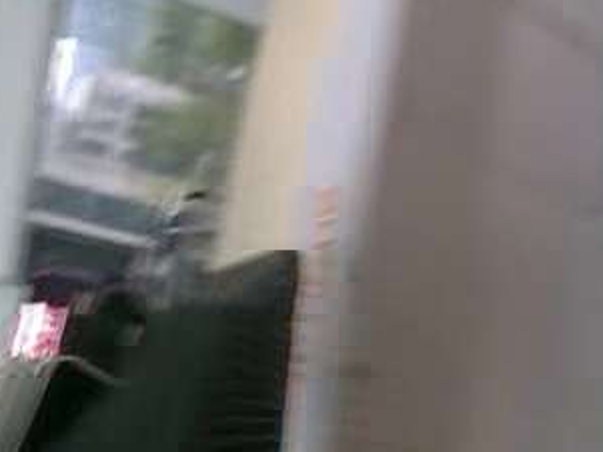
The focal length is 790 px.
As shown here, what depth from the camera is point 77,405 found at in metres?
0.203

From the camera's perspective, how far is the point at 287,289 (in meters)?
0.094

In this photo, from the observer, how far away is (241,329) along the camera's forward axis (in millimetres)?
80

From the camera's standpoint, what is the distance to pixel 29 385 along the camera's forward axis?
0.202 meters
